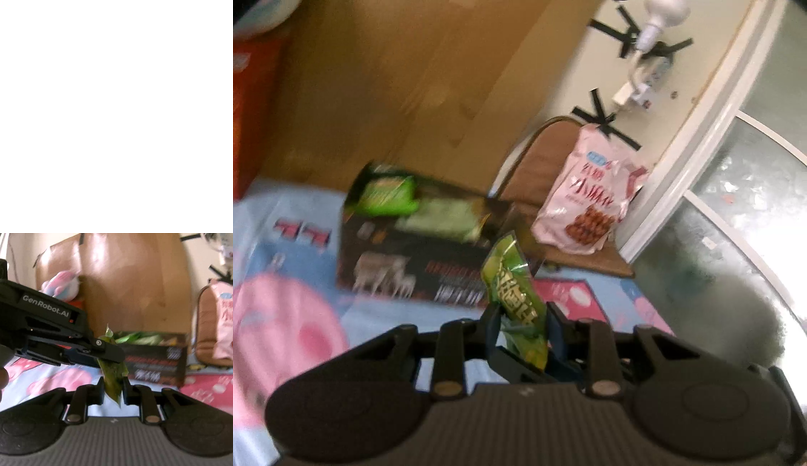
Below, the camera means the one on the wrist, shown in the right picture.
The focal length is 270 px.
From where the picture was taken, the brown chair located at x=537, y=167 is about 46.6 cm away.
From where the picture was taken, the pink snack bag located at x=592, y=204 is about 45.0 cm away.
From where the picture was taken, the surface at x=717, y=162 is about 51.0 cm away.
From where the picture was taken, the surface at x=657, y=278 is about 62.1 cm away.
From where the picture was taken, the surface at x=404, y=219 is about 20.6 cm away.
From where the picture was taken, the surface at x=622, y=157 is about 43.9 cm away.
